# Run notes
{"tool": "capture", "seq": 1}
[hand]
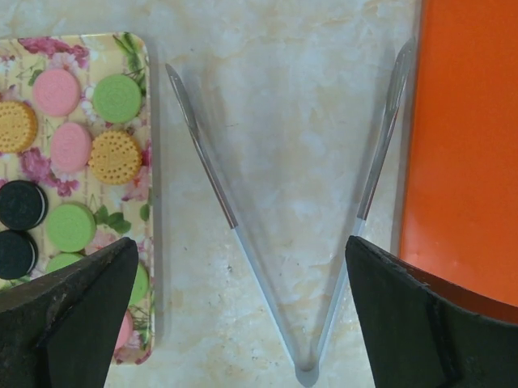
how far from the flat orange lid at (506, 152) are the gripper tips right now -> 0.265 m
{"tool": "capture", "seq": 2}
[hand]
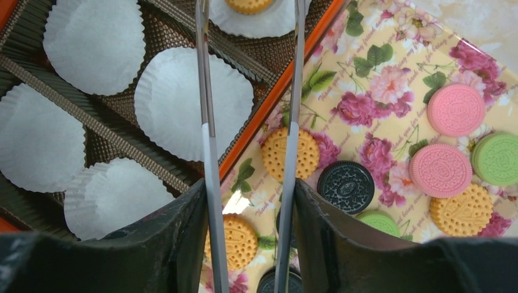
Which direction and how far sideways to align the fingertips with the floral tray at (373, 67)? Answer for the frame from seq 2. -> Right: 0.102 m
